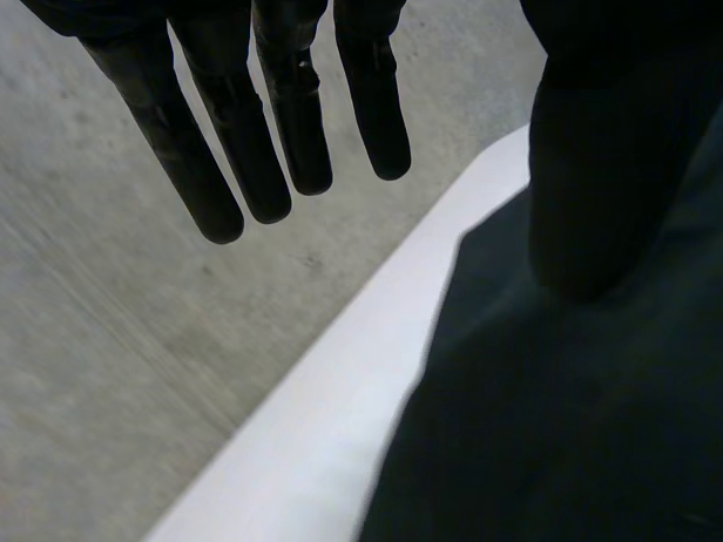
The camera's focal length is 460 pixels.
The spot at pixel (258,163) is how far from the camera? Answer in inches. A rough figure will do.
5 inches from the camera.

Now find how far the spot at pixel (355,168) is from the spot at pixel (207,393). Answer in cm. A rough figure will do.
Roughly 36 centimetres.

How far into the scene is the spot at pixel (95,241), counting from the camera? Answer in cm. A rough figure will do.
45 centimetres or so.

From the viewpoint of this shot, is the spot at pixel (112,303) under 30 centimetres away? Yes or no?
No.

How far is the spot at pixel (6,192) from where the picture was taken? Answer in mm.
About 414 millimetres from the camera.

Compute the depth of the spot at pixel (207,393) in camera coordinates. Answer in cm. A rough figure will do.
48 centimetres from the camera.

